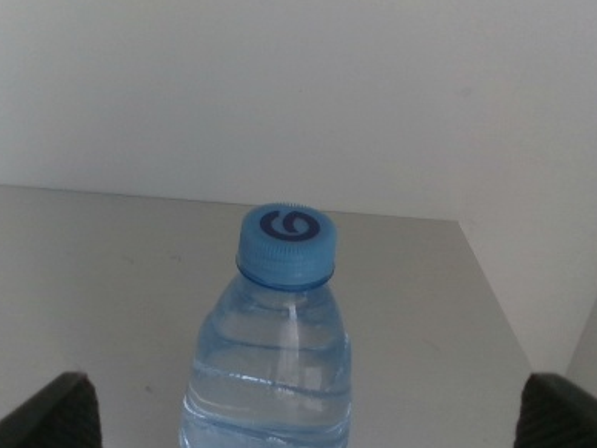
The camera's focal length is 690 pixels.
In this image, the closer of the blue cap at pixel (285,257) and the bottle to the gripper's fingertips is the blue cap.
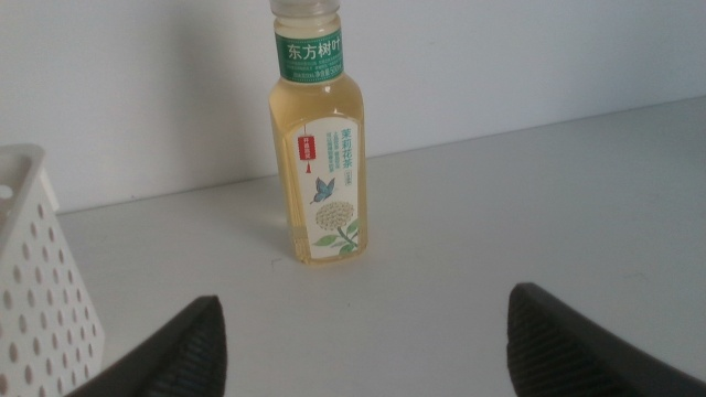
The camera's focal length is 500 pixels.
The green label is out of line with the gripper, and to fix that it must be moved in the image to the right.
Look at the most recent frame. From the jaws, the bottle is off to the left as seen in the photo.
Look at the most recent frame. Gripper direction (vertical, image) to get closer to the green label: up.
